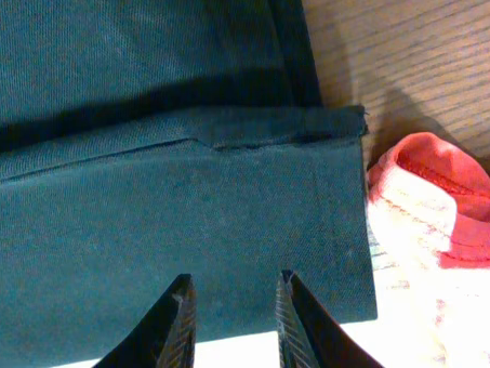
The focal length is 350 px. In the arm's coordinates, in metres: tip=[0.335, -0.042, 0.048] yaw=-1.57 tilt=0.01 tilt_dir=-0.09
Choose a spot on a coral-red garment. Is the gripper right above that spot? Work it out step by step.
Coral-red garment: at (488, 250)
Spot straight below the gripper: (234, 203)
Offset right in the picture ≈ 0.091 m
Offset up in the picture ≈ -0.005 m
Picture right, in the arm's axes = (cos(yaw), sin(yaw)) = (cos(-1.57), sin(-1.57)) = (0.001, -1.000)
Picture up, in the arm's axes = (-sin(yaw), cos(yaw)) = (1.000, 0.001)
Move = offset right × picture right + offset up × picture up = 0.091 × (0.001, -1.000) + (-0.005) × (1.000, 0.001) = (-0.005, -0.091) m
Goal = tip + move = (0.335, -0.042) + (-0.005, -0.091) = (0.330, -0.133) m
Distance to move = √((-0.005)² + (-0.091)²) = 0.091 m
Lined up (within 0.02 m)? 0.091 ≥ 0.02, so no
